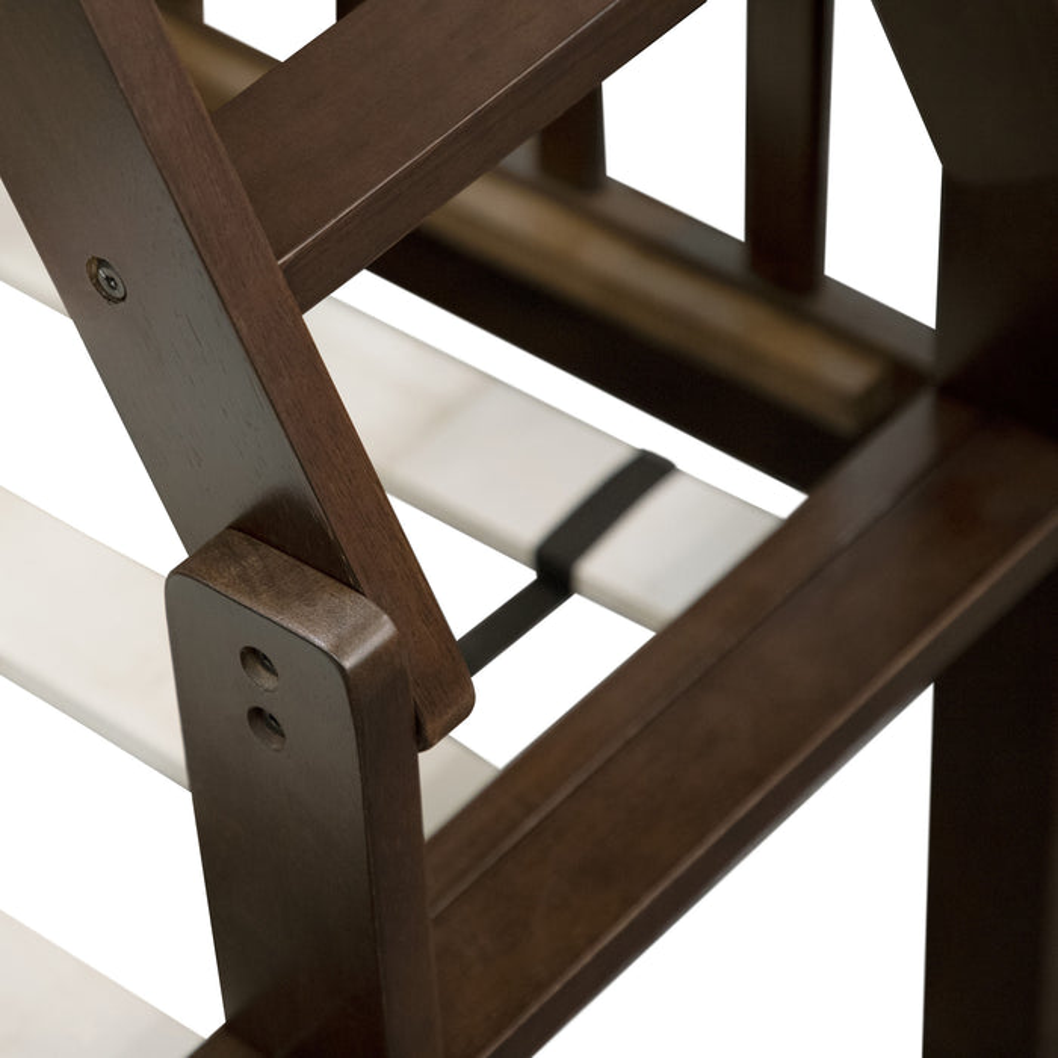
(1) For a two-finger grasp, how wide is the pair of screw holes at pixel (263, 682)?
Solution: 0.014 m.
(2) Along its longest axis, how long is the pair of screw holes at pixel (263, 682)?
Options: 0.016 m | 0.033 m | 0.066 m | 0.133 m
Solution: 0.033 m
